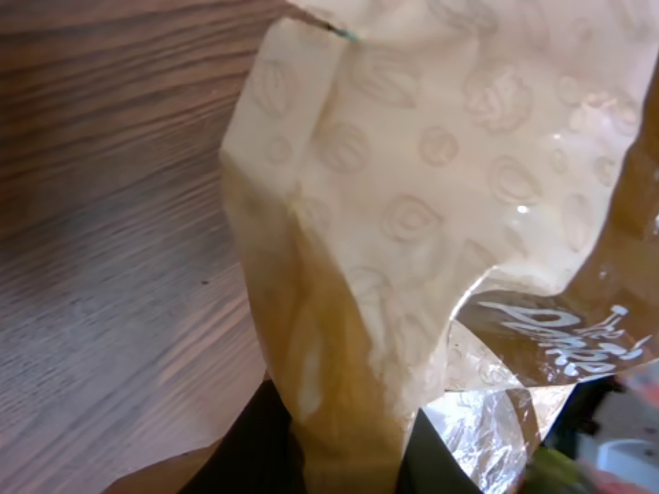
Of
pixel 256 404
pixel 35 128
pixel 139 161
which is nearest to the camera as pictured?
pixel 256 404

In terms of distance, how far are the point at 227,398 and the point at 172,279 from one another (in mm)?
112

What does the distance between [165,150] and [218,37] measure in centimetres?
5.7

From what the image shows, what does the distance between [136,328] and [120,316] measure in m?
0.013

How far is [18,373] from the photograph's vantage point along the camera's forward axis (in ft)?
0.667

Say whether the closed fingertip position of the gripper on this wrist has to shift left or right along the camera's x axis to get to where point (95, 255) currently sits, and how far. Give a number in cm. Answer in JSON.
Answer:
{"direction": "left", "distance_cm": 10.7}

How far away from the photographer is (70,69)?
16.9 cm

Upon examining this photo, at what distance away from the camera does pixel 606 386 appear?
38.6 cm

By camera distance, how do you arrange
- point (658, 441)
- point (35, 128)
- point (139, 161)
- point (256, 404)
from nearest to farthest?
point (256, 404) → point (35, 128) → point (139, 161) → point (658, 441)

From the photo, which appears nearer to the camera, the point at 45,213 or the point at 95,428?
the point at 45,213

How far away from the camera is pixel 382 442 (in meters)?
0.065

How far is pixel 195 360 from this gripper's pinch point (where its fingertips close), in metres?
0.199

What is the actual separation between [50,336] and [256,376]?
5.73 inches

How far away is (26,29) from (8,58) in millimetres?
12

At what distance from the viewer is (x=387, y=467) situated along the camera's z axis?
70 millimetres

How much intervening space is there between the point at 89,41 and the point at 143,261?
0.101 metres

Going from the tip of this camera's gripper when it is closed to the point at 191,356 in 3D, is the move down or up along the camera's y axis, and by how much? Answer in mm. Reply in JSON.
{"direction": "down", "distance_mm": 32}

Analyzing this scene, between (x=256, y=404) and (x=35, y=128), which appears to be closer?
(x=256, y=404)

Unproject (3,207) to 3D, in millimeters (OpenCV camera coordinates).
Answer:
(-128, -15, 173)

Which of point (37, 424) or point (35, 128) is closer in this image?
point (35, 128)

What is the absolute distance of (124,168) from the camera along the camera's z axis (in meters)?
0.198

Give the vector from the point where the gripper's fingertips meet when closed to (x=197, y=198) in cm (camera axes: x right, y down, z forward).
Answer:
(-6.7, -5.9, 13.4)

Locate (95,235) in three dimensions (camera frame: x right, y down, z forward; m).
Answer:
(-0.106, -0.005, 0.202)

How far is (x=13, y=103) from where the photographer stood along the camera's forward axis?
6.37 inches

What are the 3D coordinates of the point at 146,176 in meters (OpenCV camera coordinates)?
(-0.085, -0.033, 0.206)

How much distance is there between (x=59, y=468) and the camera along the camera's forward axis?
239mm

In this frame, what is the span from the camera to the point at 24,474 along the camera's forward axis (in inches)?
8.91
